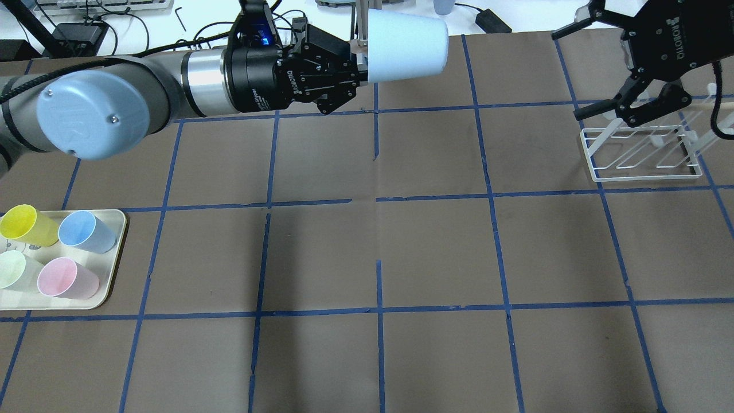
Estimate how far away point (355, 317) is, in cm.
78.1
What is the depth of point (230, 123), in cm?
99.2
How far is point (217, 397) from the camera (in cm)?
73.7
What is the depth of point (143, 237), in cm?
87.9
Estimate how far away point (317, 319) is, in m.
0.785
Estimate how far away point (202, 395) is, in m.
0.740
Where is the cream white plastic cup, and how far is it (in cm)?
(19, 271), 78.2 cm
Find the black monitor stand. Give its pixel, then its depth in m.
(10, 50), 1.170 m
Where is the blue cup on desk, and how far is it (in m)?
(441, 7), 1.187 m
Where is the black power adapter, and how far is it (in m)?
(489, 22), 1.155 m
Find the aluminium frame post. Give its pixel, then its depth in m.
(362, 25), 1.004 m
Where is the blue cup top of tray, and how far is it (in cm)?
(79, 228), 84.6 cm
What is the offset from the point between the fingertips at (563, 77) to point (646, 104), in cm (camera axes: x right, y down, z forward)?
8.6, 3.2, -0.8
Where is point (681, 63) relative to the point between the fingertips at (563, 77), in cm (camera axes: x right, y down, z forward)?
9.4, 0.2, -4.6
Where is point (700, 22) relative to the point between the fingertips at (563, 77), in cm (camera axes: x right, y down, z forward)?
8.2, -2.3, -8.2
